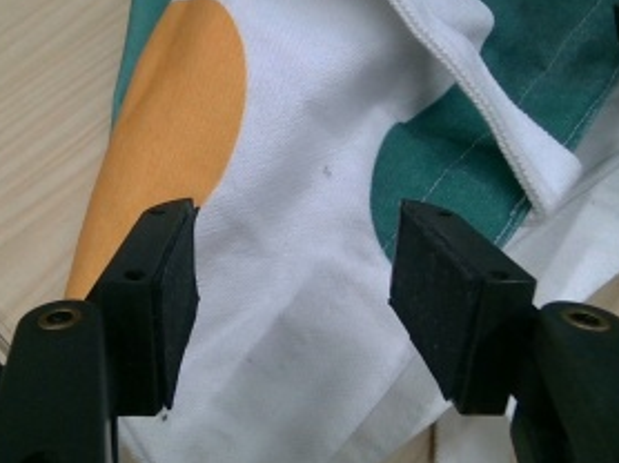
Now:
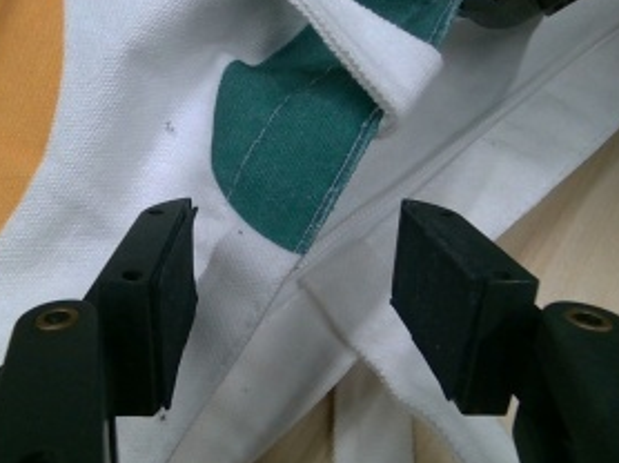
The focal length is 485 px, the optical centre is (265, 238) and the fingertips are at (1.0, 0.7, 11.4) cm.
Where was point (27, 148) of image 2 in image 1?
[205, 172]
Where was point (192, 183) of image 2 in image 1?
[343, 225]
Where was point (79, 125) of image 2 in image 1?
[254, 158]
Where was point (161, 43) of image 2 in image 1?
[331, 96]
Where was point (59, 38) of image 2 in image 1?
[241, 83]
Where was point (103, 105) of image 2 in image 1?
[276, 144]
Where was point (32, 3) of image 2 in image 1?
[214, 49]
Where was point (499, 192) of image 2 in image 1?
[601, 247]
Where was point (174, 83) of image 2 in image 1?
[336, 132]
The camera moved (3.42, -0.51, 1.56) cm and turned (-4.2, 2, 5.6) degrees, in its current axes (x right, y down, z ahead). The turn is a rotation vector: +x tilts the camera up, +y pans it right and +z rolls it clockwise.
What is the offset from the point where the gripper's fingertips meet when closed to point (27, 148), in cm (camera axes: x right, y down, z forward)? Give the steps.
In image 1: (205, 172)
Lens distortion: small
Corrected for the turn = (205, 172) rotated by (4.2, -2, -5.6) degrees = (179, 142)
Parallax in x = 179 − 27 = 152 px
Pixels from centre = 179 − 265 = -86 px
Depth = (focal length × move right − pixels from centre × move ahead) / parallax = (485 × 3.42 − (-86) × 1.56) / 152 = (1658.7 − (-134.16)) / 152 = 1792.86 / 152 = 11.8 cm
Right of the camera = (x − centre x) × depth / focal length = (27 − 265) × 11.8 / 485 = -5.8 cm
Down from the camera = (y − centre y) × depth / focal length = (148 − 238) × 11.8 / 485 = -2.2 cm
Offset = (right, down, depth) − fingertips = (-5.8, -2.2, 11.8) − (1.0, 0.7, 11.4) = (-6.8, -2.9, 0.4) cm
Between the fingers? no
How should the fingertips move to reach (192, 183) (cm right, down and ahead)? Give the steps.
In image 1: (343, 225)
Lens distortion: small
Corrected for the turn = (343, 225) rotated by (4.2, -2, -5.6) degrees = (323, 183)
Parallax in x = 323 − 192 = 131 px
Pixels from centre = 323 − 265 = 58 px
Depth = (focal length × move right − pixels from centre × move ahead) / parallax = (485 × 3.42 − 58 × 1.56) / 131 = (1658.7 − 90.48) / 131 = 1568.22 / 131 = 12.0 cm
Right of the camera = (x − centre x) × depth / focal length = (192 − 265) × 12.0 / 485 = -1.8 cm
Down from the camera = (y − centre y) × depth / focal length = (183 − 238) × 12.0 / 485 = -1.4 cm
Offset = (right, down, depth) − fingertips = (-1.8, -1.4, 12.0) − (1.0, 0.7, 11.4) = (-2.8, -2.1, 0.6) cm
Between the fingers? no
